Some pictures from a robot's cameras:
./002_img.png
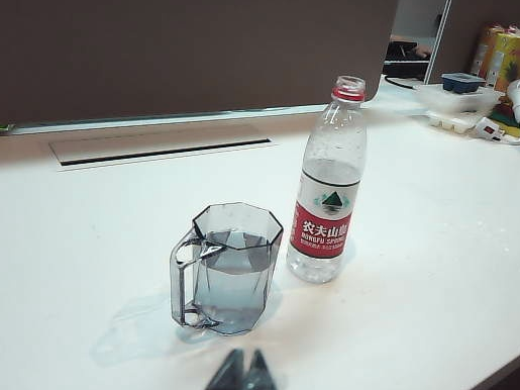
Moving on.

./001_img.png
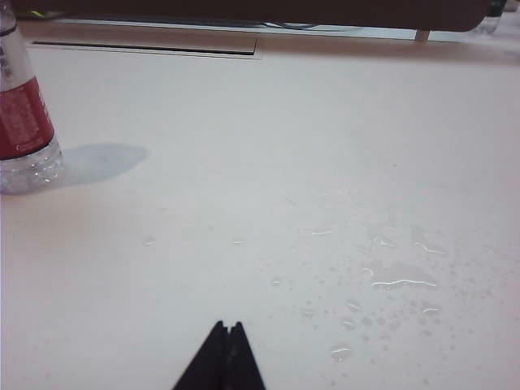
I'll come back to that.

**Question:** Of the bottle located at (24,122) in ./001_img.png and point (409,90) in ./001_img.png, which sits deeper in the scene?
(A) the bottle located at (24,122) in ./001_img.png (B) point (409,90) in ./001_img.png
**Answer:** B

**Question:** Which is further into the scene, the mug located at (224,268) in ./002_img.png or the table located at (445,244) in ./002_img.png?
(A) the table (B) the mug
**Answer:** A

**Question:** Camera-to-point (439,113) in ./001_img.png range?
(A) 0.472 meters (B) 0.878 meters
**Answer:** A

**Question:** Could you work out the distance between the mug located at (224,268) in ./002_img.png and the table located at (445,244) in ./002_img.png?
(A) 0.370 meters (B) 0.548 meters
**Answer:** A

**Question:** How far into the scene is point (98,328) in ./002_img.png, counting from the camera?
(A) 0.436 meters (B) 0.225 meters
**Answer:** A

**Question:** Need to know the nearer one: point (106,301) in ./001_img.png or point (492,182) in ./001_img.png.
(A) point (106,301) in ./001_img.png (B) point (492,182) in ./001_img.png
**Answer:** A

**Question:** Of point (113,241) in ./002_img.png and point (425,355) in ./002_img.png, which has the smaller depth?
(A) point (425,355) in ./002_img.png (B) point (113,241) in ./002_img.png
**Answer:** A

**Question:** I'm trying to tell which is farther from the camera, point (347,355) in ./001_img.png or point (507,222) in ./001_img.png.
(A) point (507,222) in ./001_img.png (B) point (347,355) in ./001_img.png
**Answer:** A

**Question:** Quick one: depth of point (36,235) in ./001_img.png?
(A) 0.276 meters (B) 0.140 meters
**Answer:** A

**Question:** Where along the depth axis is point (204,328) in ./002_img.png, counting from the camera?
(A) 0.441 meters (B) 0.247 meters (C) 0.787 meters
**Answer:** A

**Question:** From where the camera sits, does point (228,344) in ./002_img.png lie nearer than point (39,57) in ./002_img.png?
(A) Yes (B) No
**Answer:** A

